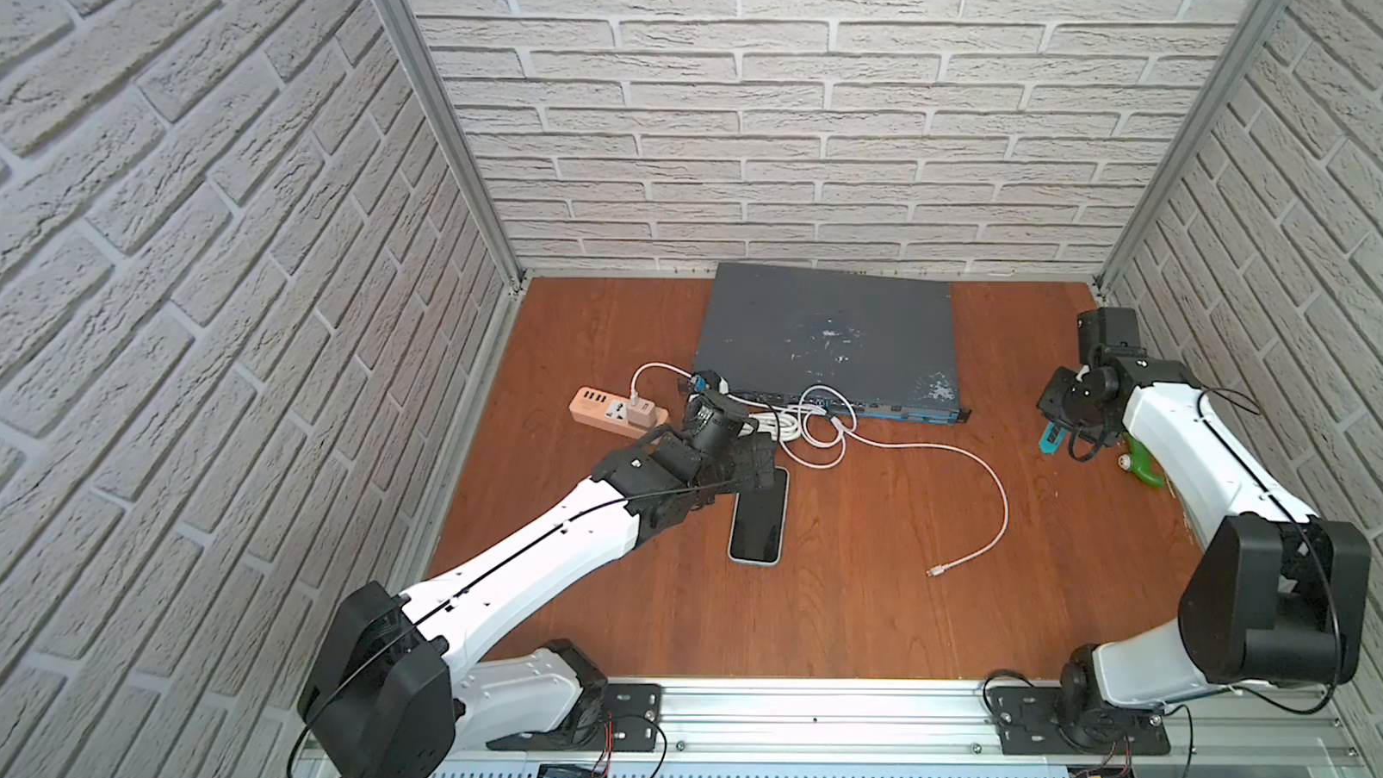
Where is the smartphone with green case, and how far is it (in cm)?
(759, 531), 108.5 cm
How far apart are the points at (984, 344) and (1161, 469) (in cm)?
33.7
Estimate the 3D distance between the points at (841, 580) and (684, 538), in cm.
23.1
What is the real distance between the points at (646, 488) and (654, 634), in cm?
36.6
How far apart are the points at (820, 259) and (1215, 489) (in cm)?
84.1
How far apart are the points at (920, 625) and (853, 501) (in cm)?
19.1
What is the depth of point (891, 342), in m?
1.08
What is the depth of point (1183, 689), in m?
0.55
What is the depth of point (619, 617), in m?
0.83
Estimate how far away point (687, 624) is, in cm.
83.0
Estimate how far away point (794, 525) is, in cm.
91.8
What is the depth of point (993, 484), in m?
0.96
